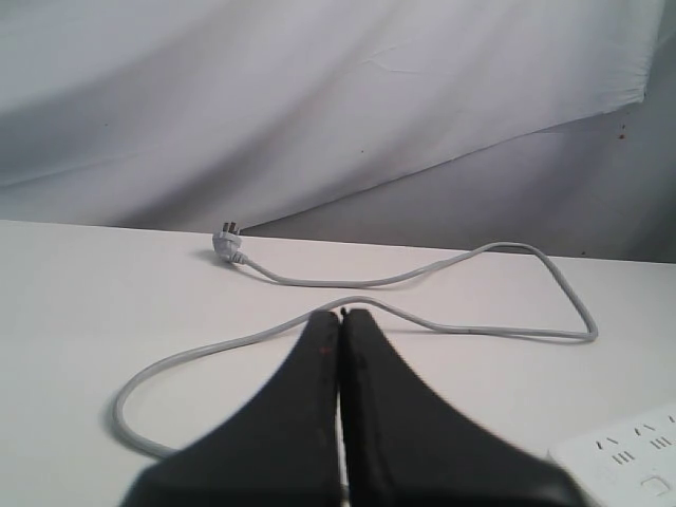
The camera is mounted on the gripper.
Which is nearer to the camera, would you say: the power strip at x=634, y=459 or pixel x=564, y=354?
the power strip at x=634, y=459
